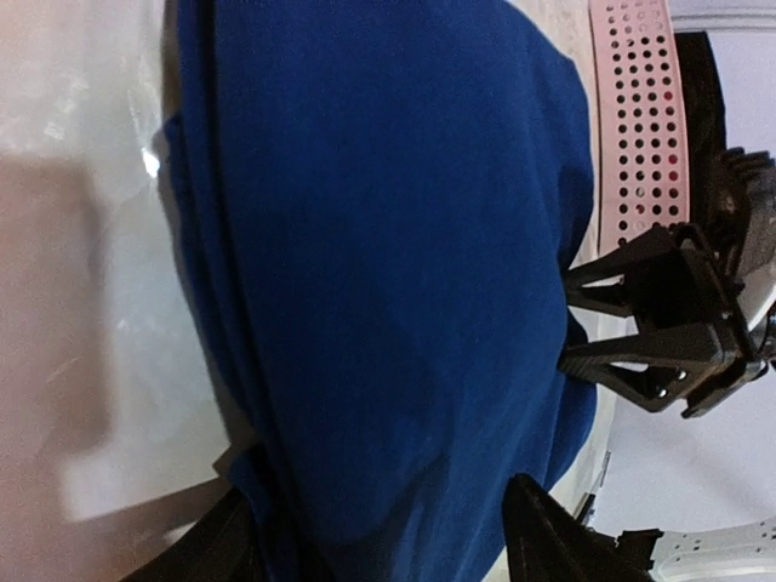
you're the gripper. is the pink perforated basket at <645, 169> less than 70 cm from your fingertips?
yes

